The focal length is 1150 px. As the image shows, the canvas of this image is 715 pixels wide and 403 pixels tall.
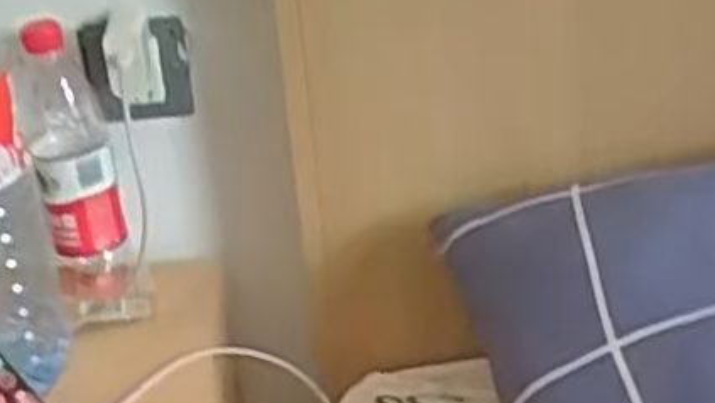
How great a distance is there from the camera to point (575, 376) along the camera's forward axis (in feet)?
2.400

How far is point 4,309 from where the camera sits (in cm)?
88.8

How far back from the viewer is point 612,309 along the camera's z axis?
2.837ft

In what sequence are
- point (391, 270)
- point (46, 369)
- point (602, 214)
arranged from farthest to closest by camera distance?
point (391, 270), point (46, 369), point (602, 214)

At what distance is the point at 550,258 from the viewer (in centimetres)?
85.7

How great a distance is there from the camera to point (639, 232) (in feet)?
2.714

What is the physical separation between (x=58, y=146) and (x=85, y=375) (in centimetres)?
20.8

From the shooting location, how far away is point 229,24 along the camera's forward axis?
3.521ft

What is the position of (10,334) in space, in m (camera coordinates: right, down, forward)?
(-0.277, 0.106, 0.905)

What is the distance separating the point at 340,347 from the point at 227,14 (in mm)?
352

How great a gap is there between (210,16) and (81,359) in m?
0.352

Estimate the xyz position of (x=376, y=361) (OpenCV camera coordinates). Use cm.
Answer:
(1.9, 16.1, 115.8)

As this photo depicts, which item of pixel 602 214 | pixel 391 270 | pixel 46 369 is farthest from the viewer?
pixel 391 270

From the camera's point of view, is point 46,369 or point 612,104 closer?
point 46,369

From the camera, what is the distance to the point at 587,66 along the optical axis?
101.3cm

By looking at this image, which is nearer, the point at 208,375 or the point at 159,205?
the point at 208,375

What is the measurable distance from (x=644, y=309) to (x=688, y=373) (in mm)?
164

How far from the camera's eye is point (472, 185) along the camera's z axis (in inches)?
53.23

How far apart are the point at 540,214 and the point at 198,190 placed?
394 millimetres

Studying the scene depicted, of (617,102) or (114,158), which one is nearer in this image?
(114,158)

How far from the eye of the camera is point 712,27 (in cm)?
90.3

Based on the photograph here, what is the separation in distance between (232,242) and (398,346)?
19.8cm

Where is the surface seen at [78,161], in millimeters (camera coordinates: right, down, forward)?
(-240, -34, 978)
